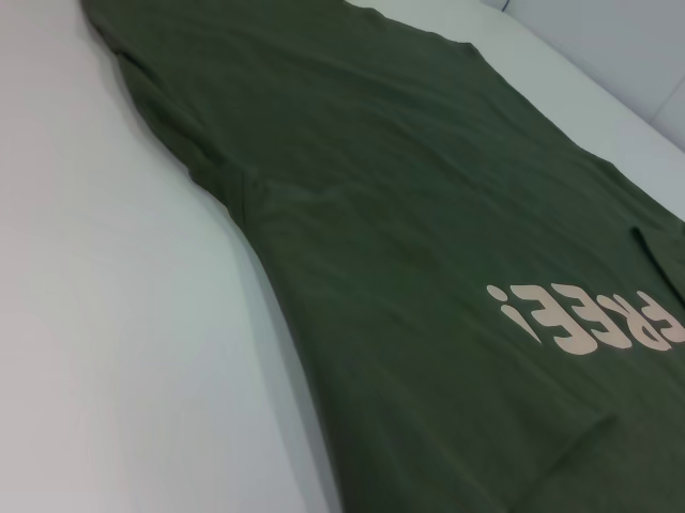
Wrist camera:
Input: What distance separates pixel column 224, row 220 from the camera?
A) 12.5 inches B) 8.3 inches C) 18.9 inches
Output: A) 12.5 inches
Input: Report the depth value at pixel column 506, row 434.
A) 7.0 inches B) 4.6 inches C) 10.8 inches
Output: C) 10.8 inches
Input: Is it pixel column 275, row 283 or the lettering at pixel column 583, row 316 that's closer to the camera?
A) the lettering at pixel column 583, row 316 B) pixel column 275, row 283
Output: B) pixel column 275, row 283
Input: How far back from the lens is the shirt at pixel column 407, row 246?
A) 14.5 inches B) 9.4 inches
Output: A) 14.5 inches
